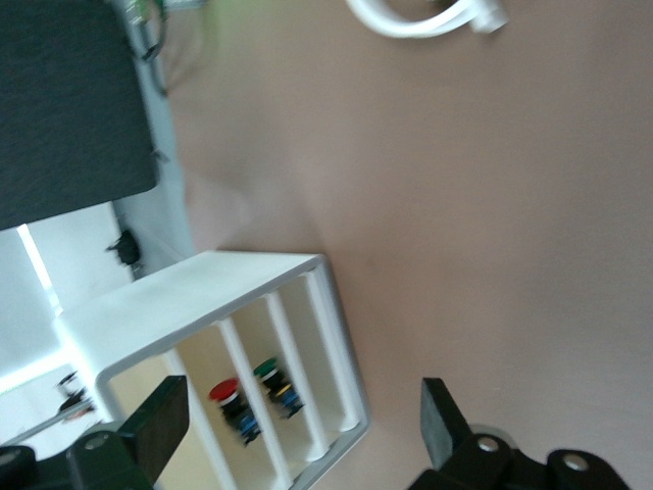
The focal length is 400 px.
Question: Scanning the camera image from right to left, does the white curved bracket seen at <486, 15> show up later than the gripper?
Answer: no

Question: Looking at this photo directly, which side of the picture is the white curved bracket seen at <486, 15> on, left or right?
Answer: right

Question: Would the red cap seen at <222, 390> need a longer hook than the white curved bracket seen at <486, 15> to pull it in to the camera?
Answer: yes

